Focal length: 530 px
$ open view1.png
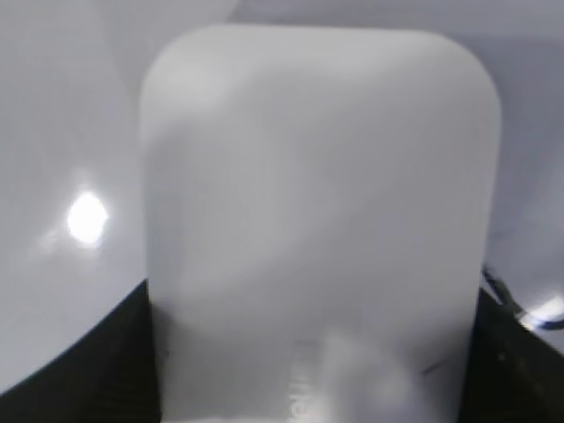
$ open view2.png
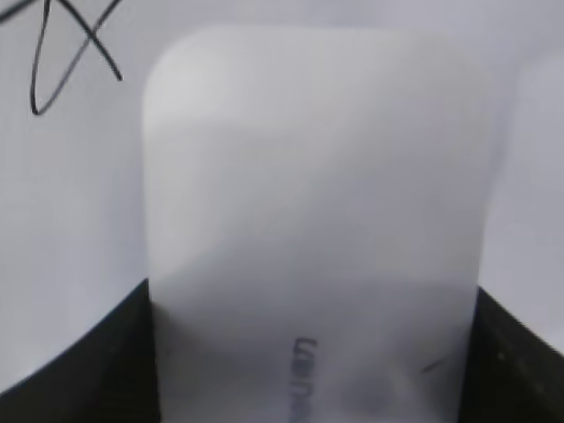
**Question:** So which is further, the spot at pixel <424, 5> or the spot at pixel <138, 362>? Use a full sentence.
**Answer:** For the spot at pixel <424, 5> versus the spot at pixel <138, 362>, the deeper object is the spot at pixel <424, 5>.

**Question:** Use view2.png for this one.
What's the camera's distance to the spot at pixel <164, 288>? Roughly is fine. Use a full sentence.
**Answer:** The spot at pixel <164, 288> appears at a camera distance of 10 cm.

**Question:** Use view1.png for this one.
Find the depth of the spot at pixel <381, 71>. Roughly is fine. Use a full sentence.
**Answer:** The spot at pixel <381, 71> appears at a camera distance of 8 cm.

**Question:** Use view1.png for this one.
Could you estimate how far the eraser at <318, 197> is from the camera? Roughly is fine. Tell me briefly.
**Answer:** The eraser at <318, 197> sits 9 cm from the camera.

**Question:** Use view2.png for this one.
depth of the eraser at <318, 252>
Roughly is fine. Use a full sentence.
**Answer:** Relative to the camera, the eraser at <318, 252> sits at a depth of 9 cm.

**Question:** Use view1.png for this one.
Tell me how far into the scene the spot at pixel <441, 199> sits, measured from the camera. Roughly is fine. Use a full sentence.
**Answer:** Relative to the camera, the spot at pixel <441, 199> sits at a depth of 9 cm.

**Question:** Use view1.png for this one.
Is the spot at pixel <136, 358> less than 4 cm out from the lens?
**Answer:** No

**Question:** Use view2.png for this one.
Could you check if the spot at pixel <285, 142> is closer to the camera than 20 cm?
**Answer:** Yes

